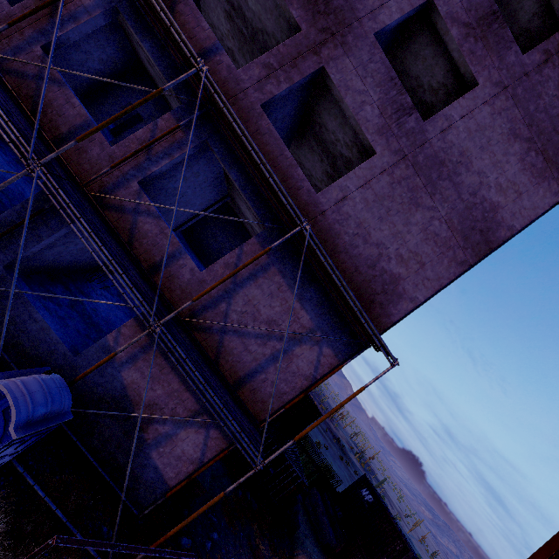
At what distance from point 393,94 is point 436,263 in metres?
5.21

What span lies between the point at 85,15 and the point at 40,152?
416 cm

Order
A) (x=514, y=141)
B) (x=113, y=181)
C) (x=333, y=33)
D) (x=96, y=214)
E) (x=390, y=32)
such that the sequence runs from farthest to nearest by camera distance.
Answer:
1. (x=390, y=32)
2. (x=514, y=141)
3. (x=333, y=33)
4. (x=113, y=181)
5. (x=96, y=214)

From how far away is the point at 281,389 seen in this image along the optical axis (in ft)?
26.9

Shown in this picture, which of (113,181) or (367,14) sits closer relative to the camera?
(113,181)

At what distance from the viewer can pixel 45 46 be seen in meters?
7.16

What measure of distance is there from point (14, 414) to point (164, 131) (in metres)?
6.95

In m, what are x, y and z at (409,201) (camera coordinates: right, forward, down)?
(3.94, 8.48, -2.37)

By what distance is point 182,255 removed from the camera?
771 cm

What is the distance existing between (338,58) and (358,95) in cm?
118

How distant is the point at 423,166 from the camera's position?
27.9 ft

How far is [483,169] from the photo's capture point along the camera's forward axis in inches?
344

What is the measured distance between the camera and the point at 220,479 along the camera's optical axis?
43.0ft

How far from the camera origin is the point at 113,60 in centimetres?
1366

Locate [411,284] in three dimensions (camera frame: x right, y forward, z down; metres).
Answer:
(4.07, 8.59, 0.15)

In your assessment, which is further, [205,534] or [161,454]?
[205,534]

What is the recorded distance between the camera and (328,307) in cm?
830

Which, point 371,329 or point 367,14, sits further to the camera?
point 367,14

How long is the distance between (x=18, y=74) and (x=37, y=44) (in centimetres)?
92

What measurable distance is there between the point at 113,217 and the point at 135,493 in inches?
300

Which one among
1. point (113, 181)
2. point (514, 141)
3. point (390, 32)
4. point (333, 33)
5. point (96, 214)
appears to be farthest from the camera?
point (390, 32)

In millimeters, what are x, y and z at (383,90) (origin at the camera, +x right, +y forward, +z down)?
(3055, 8250, -5582)

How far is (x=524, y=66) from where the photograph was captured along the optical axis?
880 cm
